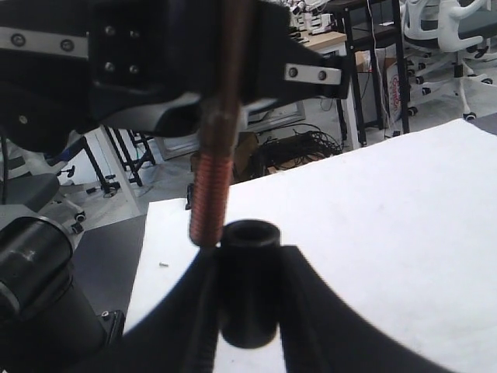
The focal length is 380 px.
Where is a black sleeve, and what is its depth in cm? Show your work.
Pixel: (248, 287)
Edge pixels: (250, 219), (250, 348)
Apparent size = 348 - 219 = 129 px
Real size: about 3.7 cm
Depth = focal length * real size / apparent size = 380 * 3.7 / 129 = 10.9 cm
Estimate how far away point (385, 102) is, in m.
2.20
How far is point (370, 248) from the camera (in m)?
0.47
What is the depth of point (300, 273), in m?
0.10
